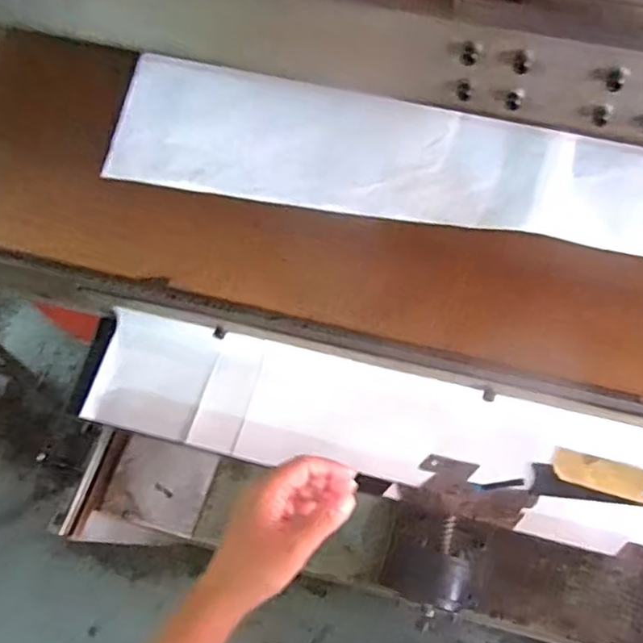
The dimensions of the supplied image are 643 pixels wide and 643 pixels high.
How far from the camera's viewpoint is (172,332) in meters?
0.67

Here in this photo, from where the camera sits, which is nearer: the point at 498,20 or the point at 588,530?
the point at 498,20

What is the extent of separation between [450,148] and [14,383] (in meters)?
1.47

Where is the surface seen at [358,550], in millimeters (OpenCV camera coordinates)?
(59, 350, 904)

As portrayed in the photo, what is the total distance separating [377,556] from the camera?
897 millimetres

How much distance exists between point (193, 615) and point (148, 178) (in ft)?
1.48

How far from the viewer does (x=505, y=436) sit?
1.924 ft

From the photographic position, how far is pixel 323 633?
1275mm

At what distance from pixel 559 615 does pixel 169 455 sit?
24.59 inches

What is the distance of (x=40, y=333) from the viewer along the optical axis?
1726mm

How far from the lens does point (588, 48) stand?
0.46 metres

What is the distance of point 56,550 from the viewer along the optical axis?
4.955ft

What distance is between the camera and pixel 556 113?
19.69 inches

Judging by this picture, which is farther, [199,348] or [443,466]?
[199,348]

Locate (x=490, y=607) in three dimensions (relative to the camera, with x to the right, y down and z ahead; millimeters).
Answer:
(254, 426, 860)

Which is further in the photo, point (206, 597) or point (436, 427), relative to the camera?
point (436, 427)

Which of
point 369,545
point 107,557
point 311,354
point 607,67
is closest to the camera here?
point 607,67

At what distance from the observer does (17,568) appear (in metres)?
1.49

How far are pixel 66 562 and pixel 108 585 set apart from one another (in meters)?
0.12

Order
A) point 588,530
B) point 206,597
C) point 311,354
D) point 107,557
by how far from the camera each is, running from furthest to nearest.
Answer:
point 107,557, point 311,354, point 588,530, point 206,597

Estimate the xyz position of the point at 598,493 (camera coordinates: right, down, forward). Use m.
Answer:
(0.270, 0.167, 0.562)

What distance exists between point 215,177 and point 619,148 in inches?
16.30

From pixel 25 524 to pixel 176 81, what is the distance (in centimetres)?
123.6
